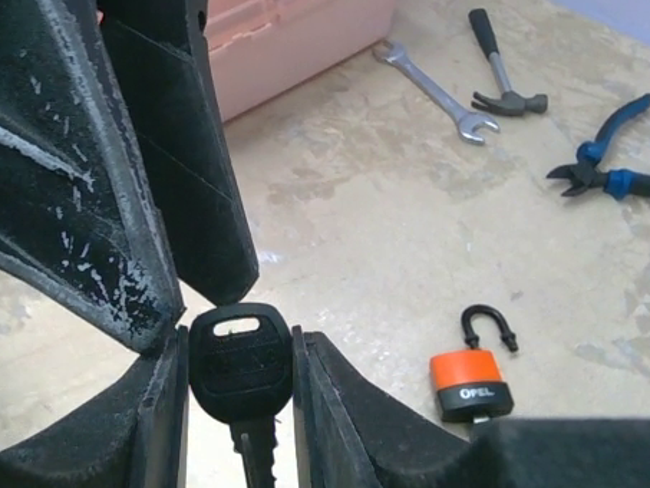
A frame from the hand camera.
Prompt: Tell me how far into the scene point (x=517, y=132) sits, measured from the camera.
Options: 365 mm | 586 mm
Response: 586 mm

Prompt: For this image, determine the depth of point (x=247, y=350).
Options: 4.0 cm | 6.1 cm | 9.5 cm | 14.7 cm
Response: 14.7 cm

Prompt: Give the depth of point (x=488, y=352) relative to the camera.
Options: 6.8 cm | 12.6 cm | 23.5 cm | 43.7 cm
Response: 43.7 cm

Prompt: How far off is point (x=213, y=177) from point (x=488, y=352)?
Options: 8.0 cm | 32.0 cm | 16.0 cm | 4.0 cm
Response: 32.0 cm

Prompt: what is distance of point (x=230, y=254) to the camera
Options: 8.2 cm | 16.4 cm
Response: 16.4 cm

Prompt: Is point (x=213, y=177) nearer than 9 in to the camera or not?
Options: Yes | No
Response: Yes

